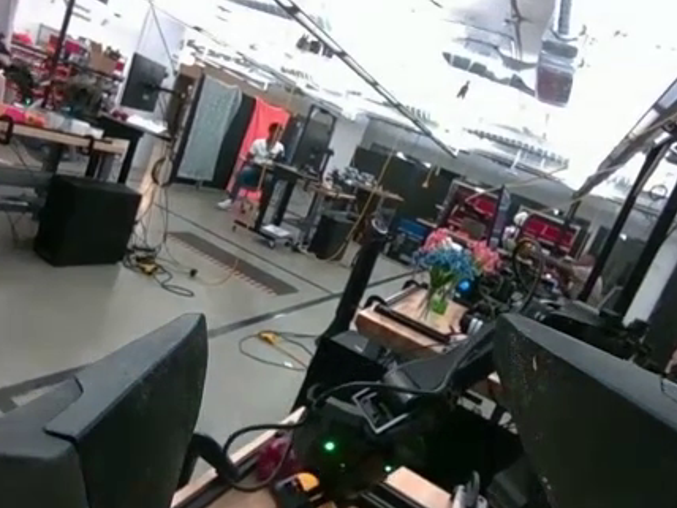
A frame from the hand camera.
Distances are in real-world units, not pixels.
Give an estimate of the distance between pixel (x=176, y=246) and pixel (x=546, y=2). A string stretched from pixel (x=176, y=246) to pixel (x=546, y=2) would measure 3.916 m.
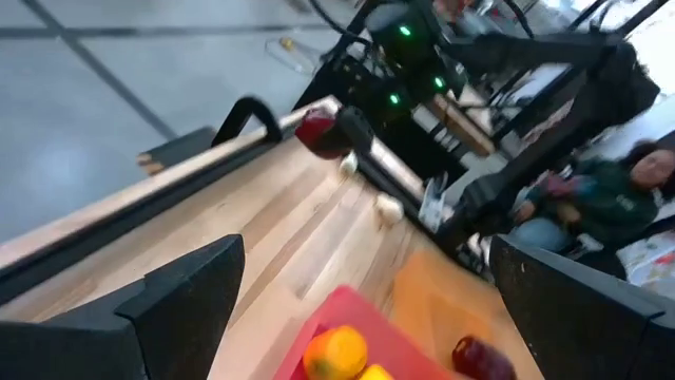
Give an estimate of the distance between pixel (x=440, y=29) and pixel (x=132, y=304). A string stretched from pixel (x=440, y=29) to pixel (x=132, y=304) would measure 0.426 m.
